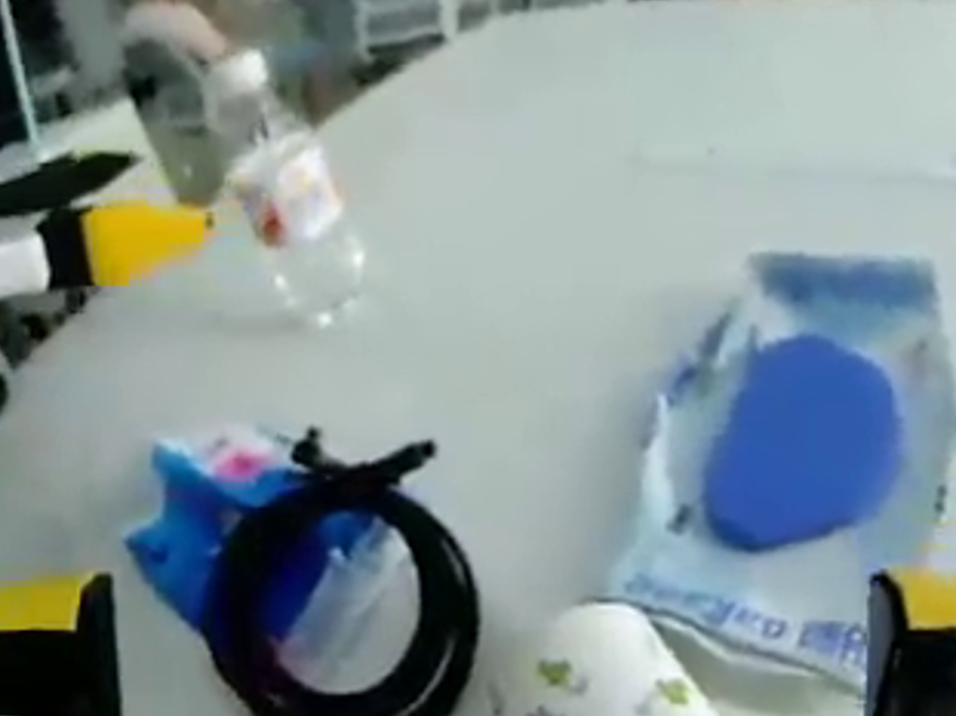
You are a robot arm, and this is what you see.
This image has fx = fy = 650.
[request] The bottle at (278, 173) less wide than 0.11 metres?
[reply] Yes
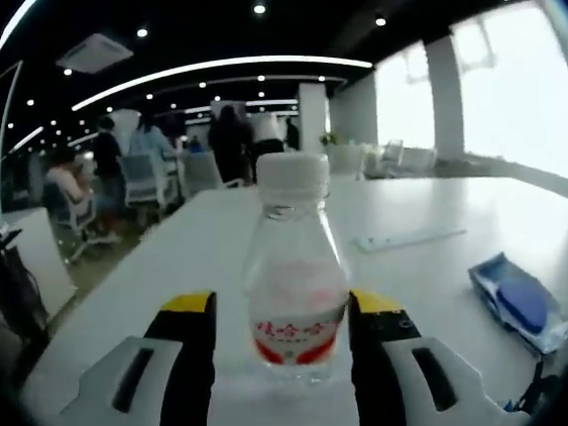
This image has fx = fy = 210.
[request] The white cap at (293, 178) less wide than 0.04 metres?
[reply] Yes
